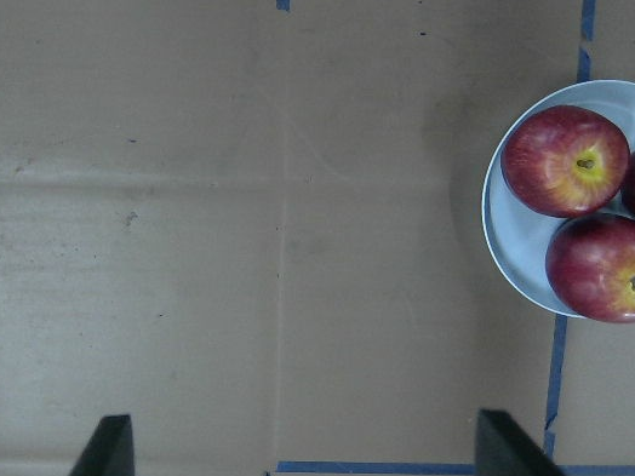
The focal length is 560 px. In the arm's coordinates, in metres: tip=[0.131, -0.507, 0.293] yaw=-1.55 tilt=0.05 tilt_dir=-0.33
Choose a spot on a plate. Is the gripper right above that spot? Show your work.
Plate: pixel (516, 231)
Where the gripper would land: (271, 276)
Error right in the picture ≈ 0.194 m
Error up in the picture ≈ 0.031 m
Picture right, in the arm's axes = (cos(yaw), sin(yaw)) = (cos(-1.55), sin(-1.55)) = (0.021, -1.000)
Picture up, in the arm's axes = (-sin(yaw), cos(yaw)) = (1.000, 0.021)
Move = error right × picture right + error up × picture up = 0.194 × (0.021, -1.000) + 0.031 × (1.000, 0.021) = (0.035, -0.193) m
Target = tip + move = (0.131, -0.507) + (0.035, -0.193) = (0.166, -0.700) m
Distance to move = √(0.035² + (-0.193)²) = 0.196 m
Lined up (within 0.02 m)? 0.196 ≥ 0.02, so no
